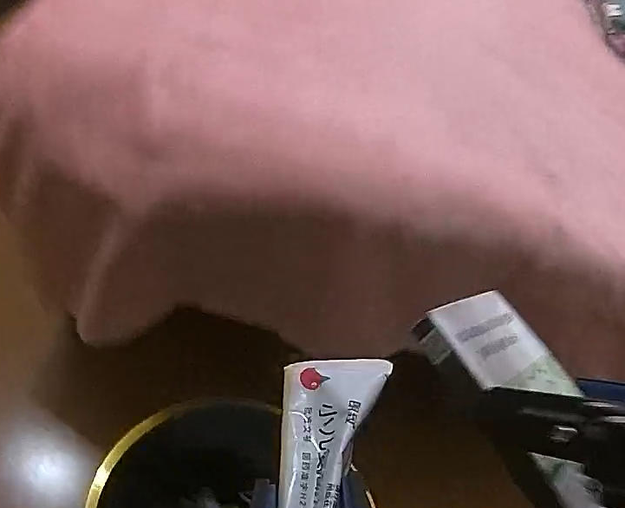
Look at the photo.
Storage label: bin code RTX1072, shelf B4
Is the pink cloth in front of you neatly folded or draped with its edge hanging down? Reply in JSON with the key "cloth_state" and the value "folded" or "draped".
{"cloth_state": "draped"}
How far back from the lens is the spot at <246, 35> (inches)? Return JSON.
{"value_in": 18.4}
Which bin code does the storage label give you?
The bin code on the label is RTX1072.
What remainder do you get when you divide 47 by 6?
5
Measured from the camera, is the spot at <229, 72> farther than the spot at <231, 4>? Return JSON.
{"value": false}
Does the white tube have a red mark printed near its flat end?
Yes, it does
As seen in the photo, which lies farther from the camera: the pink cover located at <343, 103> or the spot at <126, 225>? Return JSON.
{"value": "pink cover located at <343, 103>"}
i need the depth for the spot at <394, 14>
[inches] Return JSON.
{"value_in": 26.8}
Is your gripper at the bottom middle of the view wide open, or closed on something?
Closed on something
